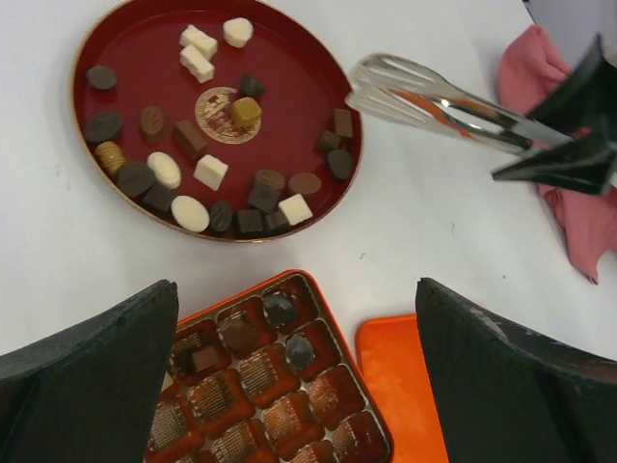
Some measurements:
Compared with the point at (529, 188), is the point at (356, 113) closer to the camera? (yes/no) Yes.
Say whether the point at (566, 367) sits closer to the lens than the point at (194, 429) does. (yes/no) Yes.
Of the two, the point at (448, 19) and the point at (205, 243), which one is farther back? The point at (448, 19) sits farther back.
distance camera the point at (56, 132)
Answer in inches. About 15.0 inches.
